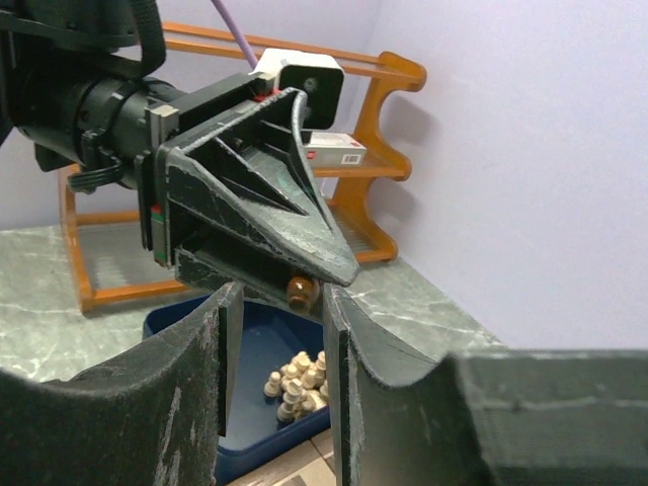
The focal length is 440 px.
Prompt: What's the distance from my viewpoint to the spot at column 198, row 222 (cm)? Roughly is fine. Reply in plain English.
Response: The spot at column 198, row 222 sits 19 cm from the camera.

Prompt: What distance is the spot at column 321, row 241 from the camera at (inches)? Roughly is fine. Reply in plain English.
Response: The z-distance from the camera to the spot at column 321, row 241 is 7 in.

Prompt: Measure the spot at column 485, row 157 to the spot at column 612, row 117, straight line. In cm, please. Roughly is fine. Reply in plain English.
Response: distance from the spot at column 485, row 157 to the spot at column 612, row 117 is roughly 16 cm

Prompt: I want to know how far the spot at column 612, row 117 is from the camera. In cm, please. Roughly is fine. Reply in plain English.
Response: The spot at column 612, row 117 has a depth from the camera of 53 cm.

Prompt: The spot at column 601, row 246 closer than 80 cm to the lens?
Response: Yep.

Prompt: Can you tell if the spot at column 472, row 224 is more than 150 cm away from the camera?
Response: Nope.

